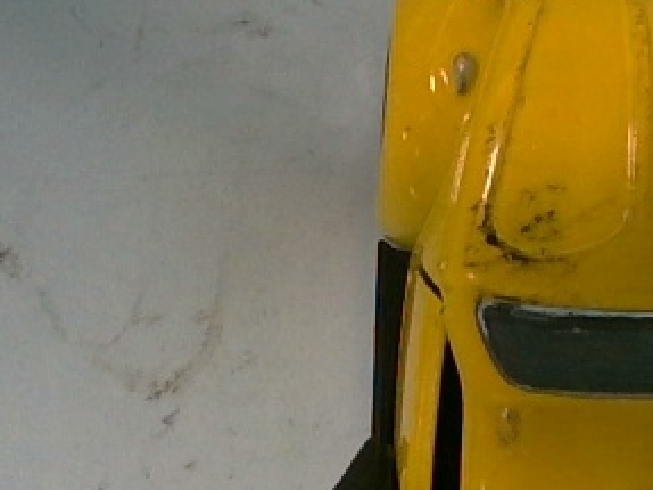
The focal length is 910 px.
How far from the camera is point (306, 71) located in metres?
0.11

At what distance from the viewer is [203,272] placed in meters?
0.11

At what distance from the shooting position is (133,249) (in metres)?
0.11

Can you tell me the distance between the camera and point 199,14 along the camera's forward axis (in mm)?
108

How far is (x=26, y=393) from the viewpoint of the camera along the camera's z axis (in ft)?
0.36

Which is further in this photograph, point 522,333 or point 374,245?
point 374,245

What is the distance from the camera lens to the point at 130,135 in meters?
0.11

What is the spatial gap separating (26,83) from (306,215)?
35mm

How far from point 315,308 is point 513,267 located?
0.03 meters

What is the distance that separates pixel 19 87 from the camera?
0.11 m

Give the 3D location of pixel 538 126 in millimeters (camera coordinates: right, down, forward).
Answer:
(20, -11, 82)

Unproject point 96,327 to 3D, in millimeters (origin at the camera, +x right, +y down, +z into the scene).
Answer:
(-26, 10, 111)

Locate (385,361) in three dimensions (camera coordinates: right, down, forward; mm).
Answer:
(7, 14, 108)

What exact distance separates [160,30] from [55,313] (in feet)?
0.11

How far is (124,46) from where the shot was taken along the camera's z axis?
10.8 centimetres

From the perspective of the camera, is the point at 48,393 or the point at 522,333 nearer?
the point at 522,333

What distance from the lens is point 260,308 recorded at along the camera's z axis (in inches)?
4.35

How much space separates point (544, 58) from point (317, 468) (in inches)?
2.29

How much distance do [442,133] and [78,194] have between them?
0.04m

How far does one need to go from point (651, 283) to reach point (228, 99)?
0.05 metres

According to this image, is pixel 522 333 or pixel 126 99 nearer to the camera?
pixel 522 333
